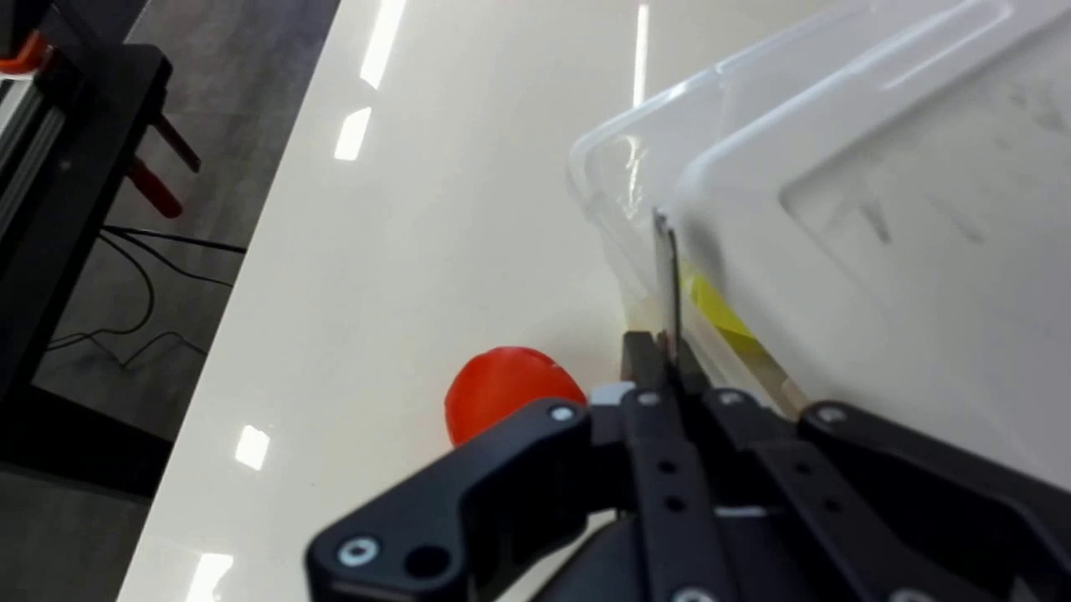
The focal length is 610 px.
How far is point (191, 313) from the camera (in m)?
1.283
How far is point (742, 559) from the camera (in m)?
0.085
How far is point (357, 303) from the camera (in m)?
0.297
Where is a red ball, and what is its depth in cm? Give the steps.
Location: (511, 374)
Opposite edges: (445, 406), (561, 368)
Apparent size = sqrt((561 - 445)**2 + (406 - 368)**2) = 122 px
Actual size ~ 4.6 cm
Distance = focal length * actual size / apparent size = 610 * 4.6 / 122 = 23.0 cm
